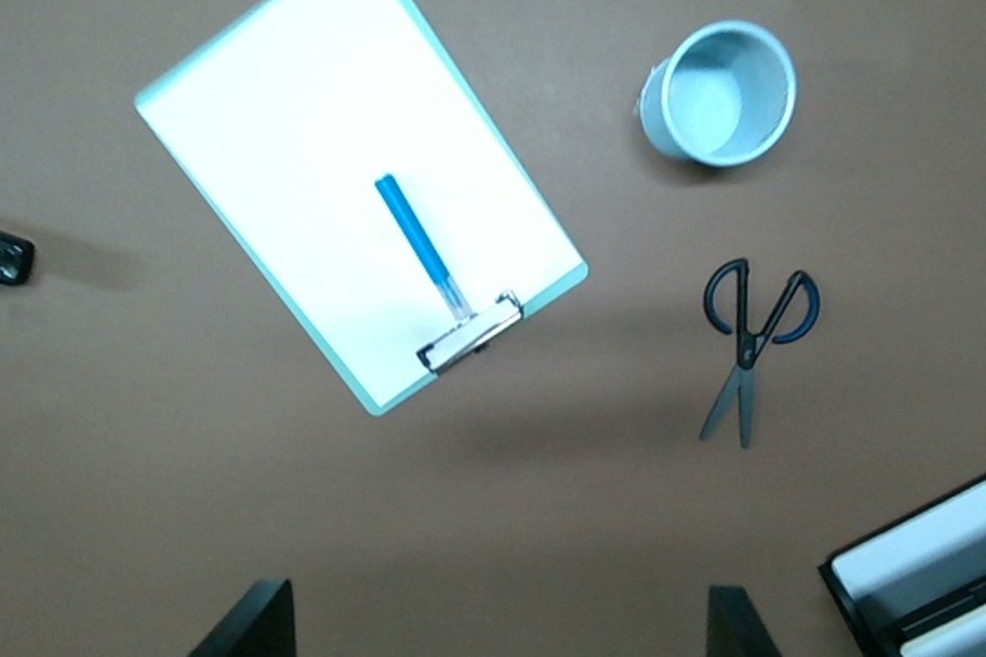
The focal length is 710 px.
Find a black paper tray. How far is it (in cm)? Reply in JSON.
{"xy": [985, 599], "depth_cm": 53.4}
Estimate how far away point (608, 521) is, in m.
0.631
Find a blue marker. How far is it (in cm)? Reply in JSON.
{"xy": [413, 244], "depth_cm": 55.6}
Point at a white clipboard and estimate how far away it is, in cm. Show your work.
Position in the image: (295, 108)
Endpoints: (246, 12), (480, 351)
Apparent size = sqrt((480 - 246)**2 + (351 - 12)**2) = 412 px
True size ~ 31.4 cm
Distance = focal length * true size / apparent size = 710 * 31.4 / 412 = 54.1 cm
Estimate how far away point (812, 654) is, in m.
0.669
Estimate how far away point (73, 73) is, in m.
0.533
